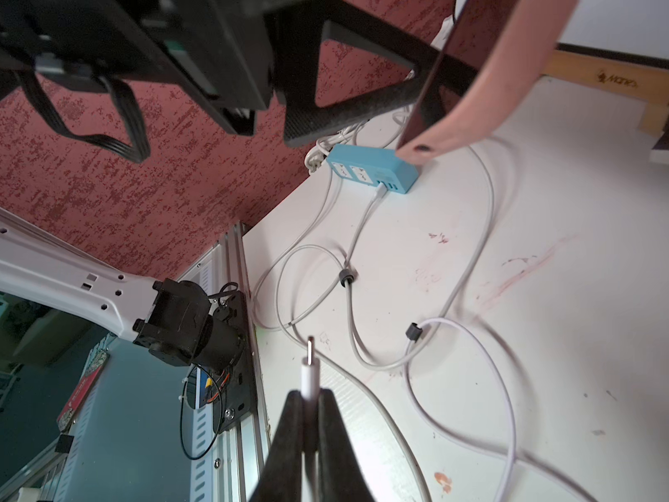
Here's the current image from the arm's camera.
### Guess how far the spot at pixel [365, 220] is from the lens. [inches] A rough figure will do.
17

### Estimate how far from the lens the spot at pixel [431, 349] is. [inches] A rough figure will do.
11

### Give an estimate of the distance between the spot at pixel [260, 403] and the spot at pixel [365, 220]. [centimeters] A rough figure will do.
27

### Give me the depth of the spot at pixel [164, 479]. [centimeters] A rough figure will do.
37

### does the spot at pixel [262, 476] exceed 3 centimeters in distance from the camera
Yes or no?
Yes

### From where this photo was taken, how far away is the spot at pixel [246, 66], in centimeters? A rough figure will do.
7

